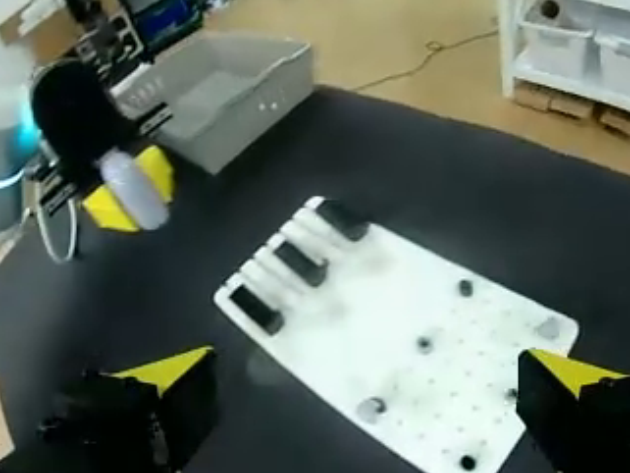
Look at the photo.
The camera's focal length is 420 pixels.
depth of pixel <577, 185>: 35.5 centimeters.
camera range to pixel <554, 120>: 145.3 centimeters.
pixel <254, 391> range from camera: 34.0 centimeters.
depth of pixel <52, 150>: 29.1 centimeters.
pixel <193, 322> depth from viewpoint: 40.6 centimeters.
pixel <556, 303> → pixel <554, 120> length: 149.3 centimeters.
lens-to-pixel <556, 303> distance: 29.4 centimeters.
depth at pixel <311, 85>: 60.7 centimeters.
